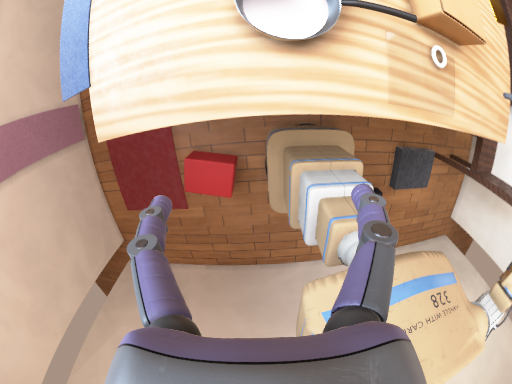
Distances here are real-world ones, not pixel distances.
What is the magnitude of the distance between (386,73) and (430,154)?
128.8 centimetres

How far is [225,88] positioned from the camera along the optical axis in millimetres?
389

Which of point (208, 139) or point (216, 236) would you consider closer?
point (208, 139)

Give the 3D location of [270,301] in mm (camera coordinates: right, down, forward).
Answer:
(109, 824, 1327)

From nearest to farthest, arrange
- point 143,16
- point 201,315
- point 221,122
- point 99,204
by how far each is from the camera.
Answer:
1. point 143,16
2. point 221,122
3. point 201,315
4. point 99,204

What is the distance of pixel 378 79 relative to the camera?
36.0cm

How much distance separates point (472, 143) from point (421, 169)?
36.94 inches

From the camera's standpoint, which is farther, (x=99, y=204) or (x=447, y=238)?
(x=447, y=238)

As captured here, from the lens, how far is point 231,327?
44.83 inches

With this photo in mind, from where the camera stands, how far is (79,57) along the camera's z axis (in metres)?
0.307

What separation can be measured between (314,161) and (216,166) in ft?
1.841

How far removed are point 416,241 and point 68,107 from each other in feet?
11.216

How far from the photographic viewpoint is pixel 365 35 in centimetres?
31.2

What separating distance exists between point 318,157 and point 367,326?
830 millimetres

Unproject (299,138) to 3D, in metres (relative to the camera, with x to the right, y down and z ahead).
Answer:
(0.228, -0.281, 0.993)

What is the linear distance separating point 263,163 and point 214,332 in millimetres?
1211

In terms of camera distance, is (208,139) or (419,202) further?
(419,202)

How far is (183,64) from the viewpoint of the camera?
1.181 feet

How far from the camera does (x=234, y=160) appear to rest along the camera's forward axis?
114.0 cm

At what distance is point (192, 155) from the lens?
1.127m

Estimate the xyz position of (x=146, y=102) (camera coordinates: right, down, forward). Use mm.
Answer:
(-267, -219, 396)

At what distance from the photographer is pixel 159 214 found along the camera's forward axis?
0.368ft

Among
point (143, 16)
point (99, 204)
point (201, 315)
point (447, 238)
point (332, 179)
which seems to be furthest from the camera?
point (447, 238)
